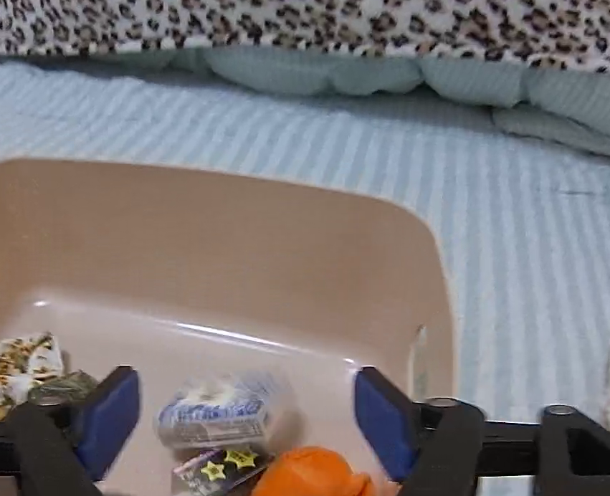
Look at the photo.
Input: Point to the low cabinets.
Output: Not visible.
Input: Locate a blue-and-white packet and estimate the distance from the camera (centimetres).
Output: column 218, row 411, 26 cm
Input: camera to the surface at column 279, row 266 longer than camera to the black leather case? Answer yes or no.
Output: Not found.
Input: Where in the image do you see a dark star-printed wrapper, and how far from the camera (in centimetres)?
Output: column 218, row 472, 25 cm
